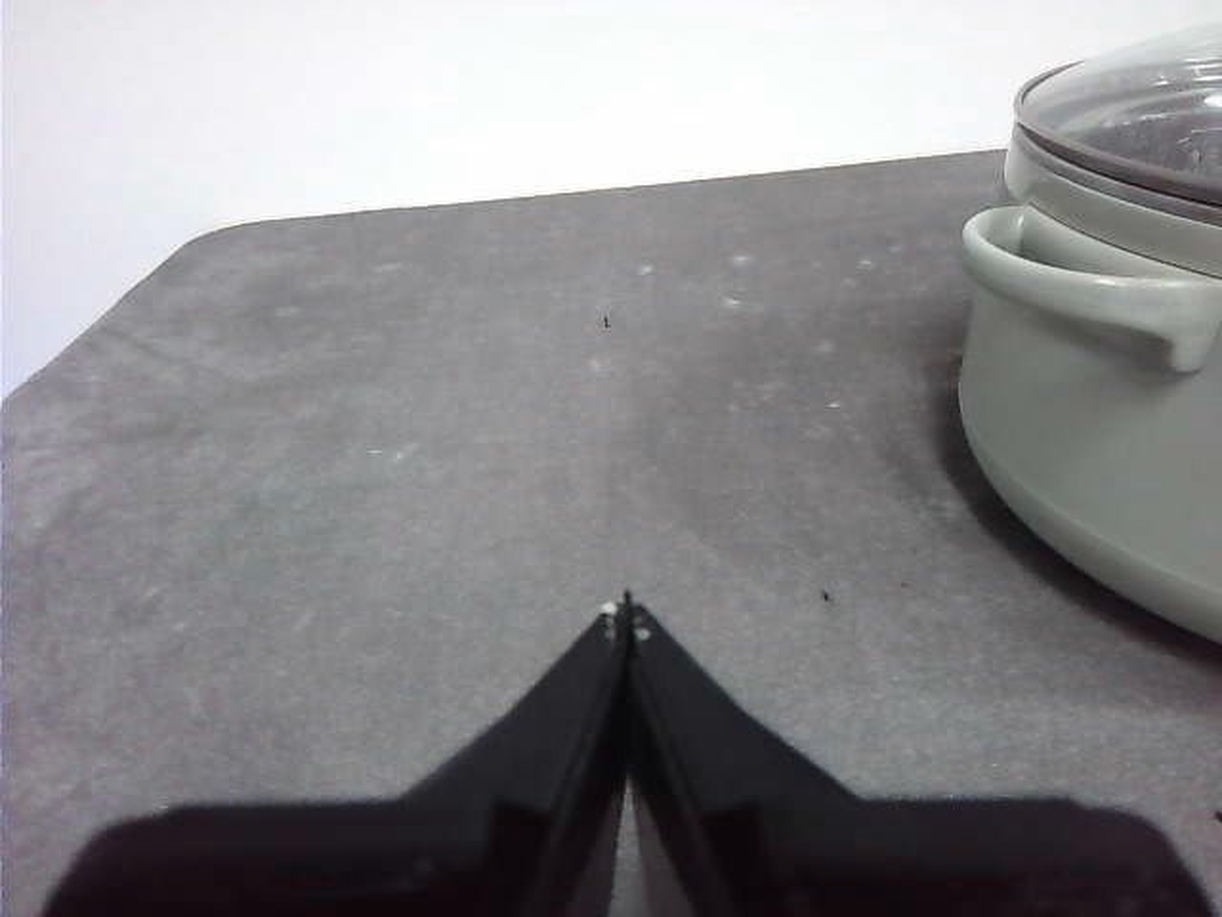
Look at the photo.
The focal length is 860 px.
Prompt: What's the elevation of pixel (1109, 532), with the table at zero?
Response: 0.040 m

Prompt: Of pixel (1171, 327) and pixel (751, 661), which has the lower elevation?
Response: pixel (751, 661)

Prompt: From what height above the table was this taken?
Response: 0.212 m

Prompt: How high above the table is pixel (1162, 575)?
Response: 0.035 m

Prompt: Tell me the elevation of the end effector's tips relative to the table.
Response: 0.118 m

